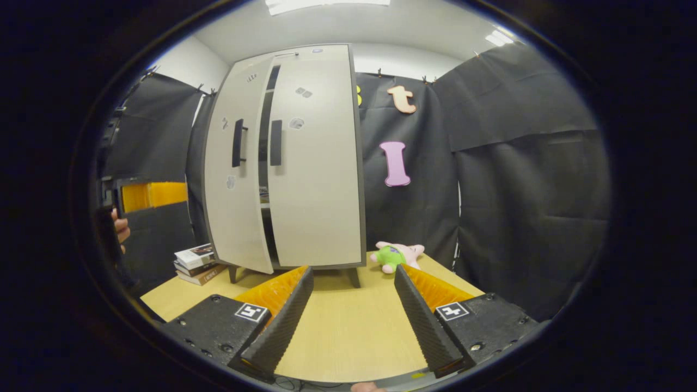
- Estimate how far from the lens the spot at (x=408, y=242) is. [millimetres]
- I'd say 1055 millimetres.
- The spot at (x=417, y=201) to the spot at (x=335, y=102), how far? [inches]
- Somewhere around 32.6 inches.
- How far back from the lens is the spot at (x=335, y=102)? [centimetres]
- It's about 45.2 centimetres away.
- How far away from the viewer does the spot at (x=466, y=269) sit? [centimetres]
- About 94.2 centimetres from the camera.
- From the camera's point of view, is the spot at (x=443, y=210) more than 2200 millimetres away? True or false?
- False
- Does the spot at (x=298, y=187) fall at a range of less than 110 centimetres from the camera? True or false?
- True
